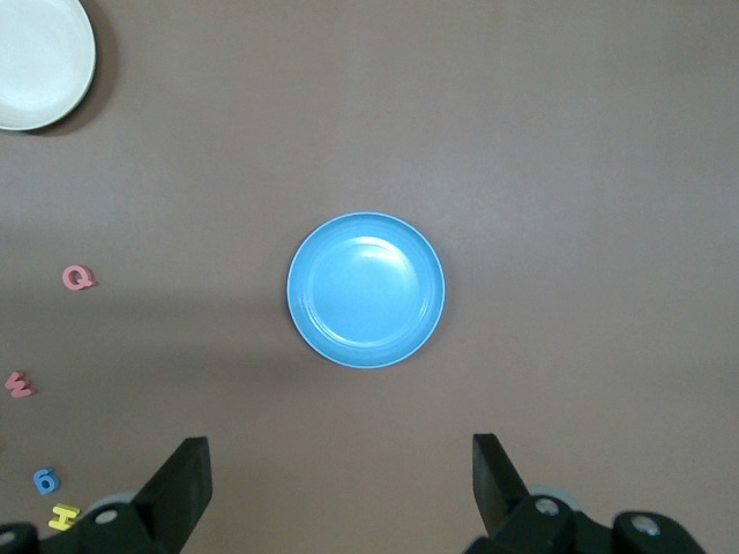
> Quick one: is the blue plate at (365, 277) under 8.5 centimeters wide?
nope
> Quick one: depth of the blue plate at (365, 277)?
roughly 575 millimeters
